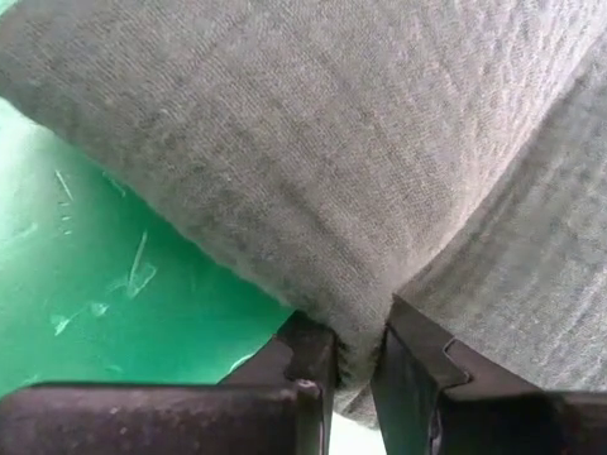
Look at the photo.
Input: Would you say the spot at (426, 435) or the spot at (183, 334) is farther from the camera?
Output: The spot at (183, 334)
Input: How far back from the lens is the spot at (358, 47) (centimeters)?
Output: Approximately 8.4cm
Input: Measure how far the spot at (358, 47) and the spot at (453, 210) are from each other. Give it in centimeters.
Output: Approximately 4.9cm
